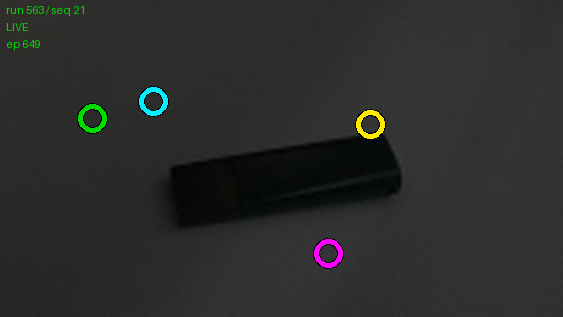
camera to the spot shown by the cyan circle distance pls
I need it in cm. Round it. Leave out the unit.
21
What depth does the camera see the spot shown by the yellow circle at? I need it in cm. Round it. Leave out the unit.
21
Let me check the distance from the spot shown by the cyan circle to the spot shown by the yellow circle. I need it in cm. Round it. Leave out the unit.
7
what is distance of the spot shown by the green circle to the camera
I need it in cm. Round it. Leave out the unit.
20
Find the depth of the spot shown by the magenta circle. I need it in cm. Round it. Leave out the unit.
18
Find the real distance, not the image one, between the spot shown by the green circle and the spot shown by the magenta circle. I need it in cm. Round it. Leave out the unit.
8
